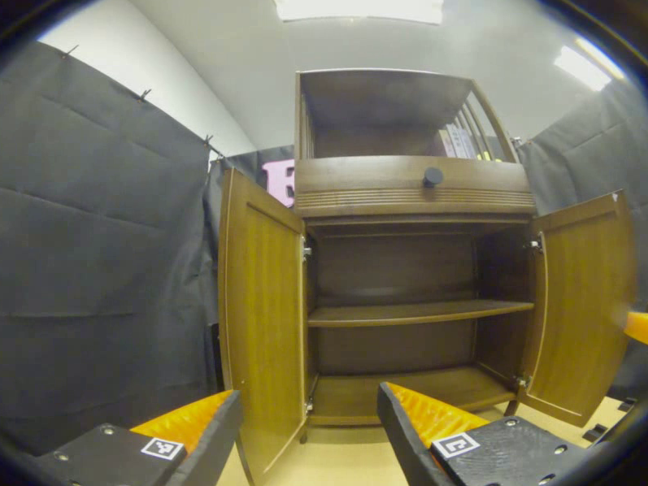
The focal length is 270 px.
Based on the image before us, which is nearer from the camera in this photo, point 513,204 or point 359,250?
point 513,204

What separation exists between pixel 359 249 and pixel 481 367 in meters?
0.674

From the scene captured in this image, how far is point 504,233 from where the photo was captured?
68.7 cm

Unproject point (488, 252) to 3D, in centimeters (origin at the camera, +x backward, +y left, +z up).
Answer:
(-77.2, -57.0, -2.7)

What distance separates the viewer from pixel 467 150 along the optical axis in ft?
2.627

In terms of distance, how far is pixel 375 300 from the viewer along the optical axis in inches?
31.99

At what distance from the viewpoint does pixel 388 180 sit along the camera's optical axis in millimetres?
558

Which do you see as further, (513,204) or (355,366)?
(355,366)

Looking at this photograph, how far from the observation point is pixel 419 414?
10.0 cm

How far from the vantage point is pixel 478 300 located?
72.0 cm

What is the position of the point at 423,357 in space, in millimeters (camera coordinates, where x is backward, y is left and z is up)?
(-800, -365, -453)

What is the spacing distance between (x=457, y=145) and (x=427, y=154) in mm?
127

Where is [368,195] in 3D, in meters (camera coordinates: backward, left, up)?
(-0.559, -0.099, 0.119)

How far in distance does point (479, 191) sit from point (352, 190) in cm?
29.7

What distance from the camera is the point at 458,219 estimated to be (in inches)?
20.11

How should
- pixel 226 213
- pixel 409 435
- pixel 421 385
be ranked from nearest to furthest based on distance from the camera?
pixel 409 435
pixel 226 213
pixel 421 385

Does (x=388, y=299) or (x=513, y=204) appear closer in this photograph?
(x=513, y=204)

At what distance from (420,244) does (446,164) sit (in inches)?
13.73

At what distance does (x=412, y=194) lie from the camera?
54.0 centimetres

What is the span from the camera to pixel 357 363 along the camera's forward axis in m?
0.824

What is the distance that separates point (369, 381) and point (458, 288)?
46.5cm

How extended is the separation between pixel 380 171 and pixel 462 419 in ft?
1.843

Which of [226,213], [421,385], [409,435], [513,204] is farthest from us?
[421,385]
